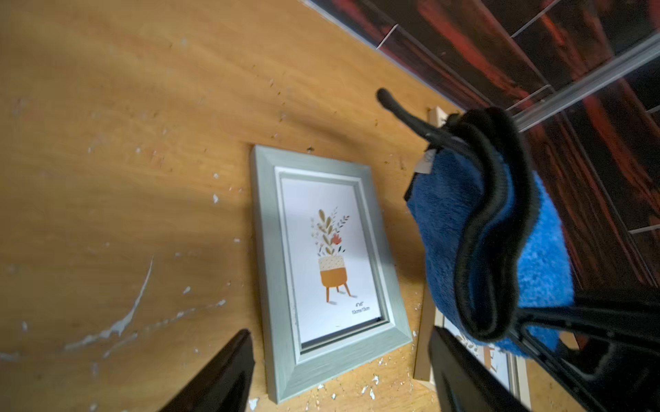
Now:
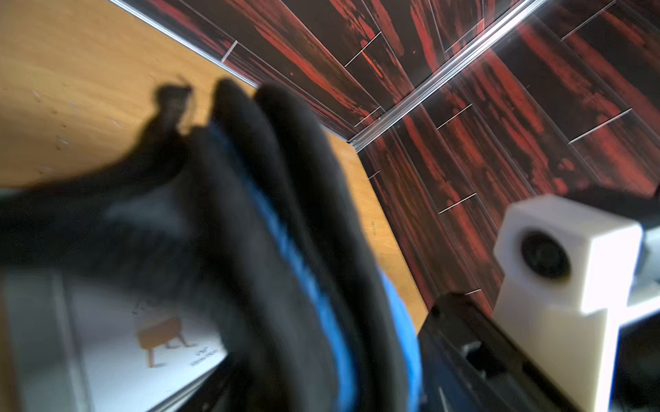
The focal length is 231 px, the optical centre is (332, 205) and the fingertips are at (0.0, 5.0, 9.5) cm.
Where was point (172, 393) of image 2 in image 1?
[338, 329]
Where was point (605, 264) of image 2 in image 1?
out of view
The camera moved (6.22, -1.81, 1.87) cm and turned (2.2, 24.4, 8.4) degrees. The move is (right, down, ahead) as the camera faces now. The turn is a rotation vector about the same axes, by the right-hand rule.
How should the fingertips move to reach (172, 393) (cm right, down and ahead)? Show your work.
Same point in image 1: (338, 329)
Lens distortion: small
Corrected for the turn = (338, 329) rotated by (-2.2, -24.4, -8.4) degrees = (255, 355)
Shift in x = 255 - 172 = 83 px
Pixels from centre = 255 - 332 = -77 px
Depth = (focal length × move right - pixels from centre × move ahead) / shift = (231 × 6.22 - (-77) × 1.87) / 83 = (1436.82 - (-143.99)) / 83 = 1580.81 / 83 = 19.0 cm
Right of the camera ≈ -13.3 cm
Down from the camera ≈ 14.6 cm
From the fingertips = (right, down, depth) - fingertips = (-13.3, 14.6, 19.0) - (0.0, 5.0, 9.5) = (-13.3, 9.6, 9.5) cm
Is that point where the fingertips would close? no
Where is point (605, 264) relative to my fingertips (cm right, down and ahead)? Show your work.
Same point in image 1: out of view, so can't triangulate
Estimated depth ≈ 7.6 cm
Right of the camera = (x - centre x) × depth / focal length = (605 - 332) × 7.6 / 231 = 9.0 cm
Down from the camera = (y - centre y) × depth / focal length = (264 - 205) × 7.6 / 231 = 1.9 cm
From the fingertips = (right, down, depth) - fingertips = (9.0, 1.9, 7.6) - (0.0, 5.0, 9.5) = (9.0, -3.1, -1.9) cm
Is that point where the fingertips would close? no
